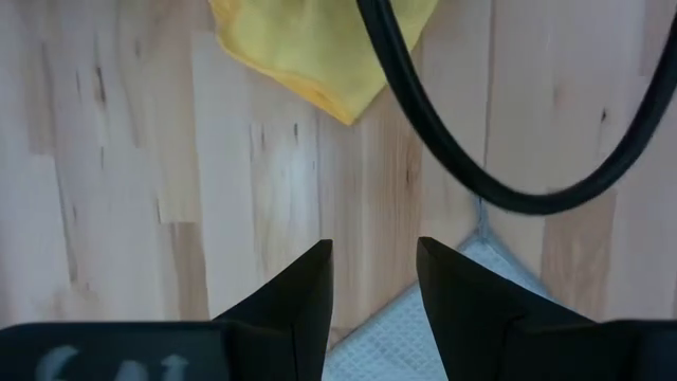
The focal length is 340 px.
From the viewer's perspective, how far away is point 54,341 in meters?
0.035

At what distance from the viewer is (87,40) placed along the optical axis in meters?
0.270

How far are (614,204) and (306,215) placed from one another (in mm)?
220

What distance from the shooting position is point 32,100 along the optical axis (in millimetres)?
283

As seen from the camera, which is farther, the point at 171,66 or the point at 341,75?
the point at 171,66

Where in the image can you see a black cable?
(475, 179)

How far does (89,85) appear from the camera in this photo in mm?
275

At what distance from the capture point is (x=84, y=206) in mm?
292

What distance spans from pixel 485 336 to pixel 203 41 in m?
0.274

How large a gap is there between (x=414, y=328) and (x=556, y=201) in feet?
0.461

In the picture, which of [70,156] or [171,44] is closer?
[171,44]

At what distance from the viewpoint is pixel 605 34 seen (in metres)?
0.222

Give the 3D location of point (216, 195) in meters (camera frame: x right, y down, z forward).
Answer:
(-0.101, 0.001, 0.274)

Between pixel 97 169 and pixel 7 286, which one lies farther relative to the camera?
pixel 7 286

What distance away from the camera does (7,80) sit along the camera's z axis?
0.931 ft

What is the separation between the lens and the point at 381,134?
0.823ft

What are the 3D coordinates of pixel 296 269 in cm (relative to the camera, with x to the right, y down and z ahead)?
(-1.1, 1.8, 8.1)

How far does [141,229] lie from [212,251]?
6.5 cm
